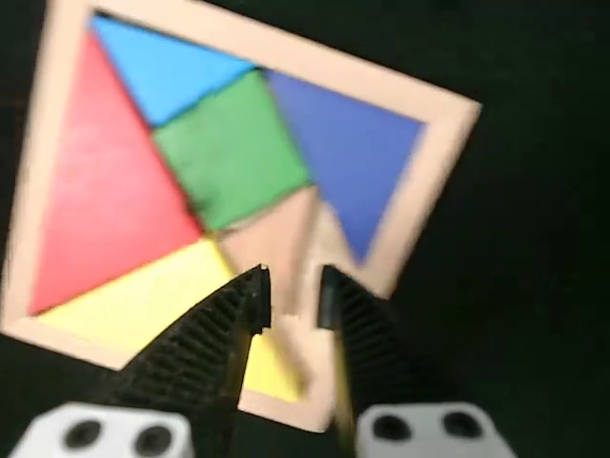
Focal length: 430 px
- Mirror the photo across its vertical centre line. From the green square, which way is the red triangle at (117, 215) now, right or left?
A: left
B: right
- B
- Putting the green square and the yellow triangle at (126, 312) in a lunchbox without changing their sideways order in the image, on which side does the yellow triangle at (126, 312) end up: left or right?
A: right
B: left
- B
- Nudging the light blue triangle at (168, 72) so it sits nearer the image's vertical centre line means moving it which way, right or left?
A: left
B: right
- B
